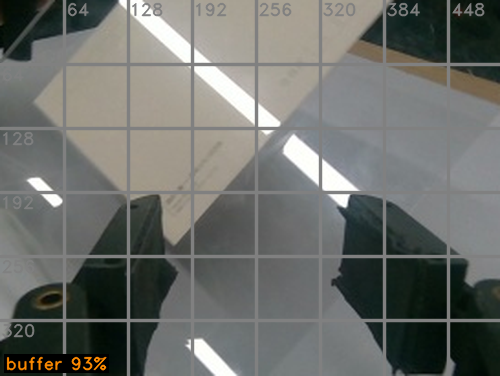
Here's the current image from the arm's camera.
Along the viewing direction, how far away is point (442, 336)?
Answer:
roughly 7.6 centimetres
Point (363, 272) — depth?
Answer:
roughly 9.4 centimetres
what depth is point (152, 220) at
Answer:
roughly 9.2 centimetres
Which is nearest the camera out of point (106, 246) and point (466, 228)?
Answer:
point (106, 246)
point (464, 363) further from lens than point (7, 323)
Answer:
no
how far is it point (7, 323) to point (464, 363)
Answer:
roughly 21.8 centimetres
